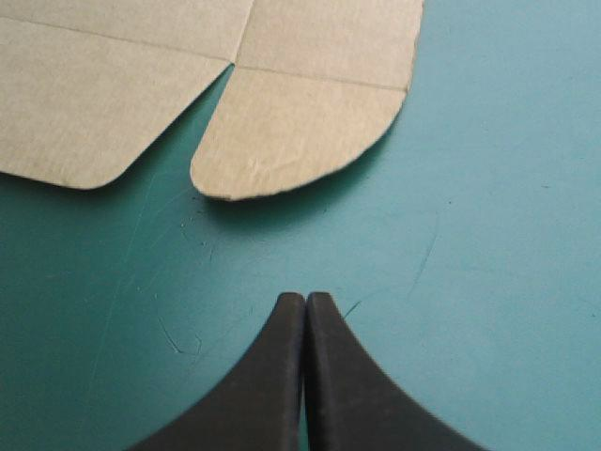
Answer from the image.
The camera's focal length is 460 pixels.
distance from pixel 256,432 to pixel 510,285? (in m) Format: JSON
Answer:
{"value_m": 0.175}
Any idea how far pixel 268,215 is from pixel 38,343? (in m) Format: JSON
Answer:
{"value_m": 0.116}
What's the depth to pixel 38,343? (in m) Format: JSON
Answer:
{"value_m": 0.208}
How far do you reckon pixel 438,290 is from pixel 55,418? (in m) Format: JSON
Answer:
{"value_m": 0.172}
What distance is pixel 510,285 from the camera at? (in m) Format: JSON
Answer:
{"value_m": 0.206}
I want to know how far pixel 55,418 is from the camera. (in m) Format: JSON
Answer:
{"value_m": 0.196}
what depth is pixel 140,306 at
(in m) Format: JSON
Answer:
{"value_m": 0.212}
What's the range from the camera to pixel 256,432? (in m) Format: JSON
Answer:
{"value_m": 0.062}
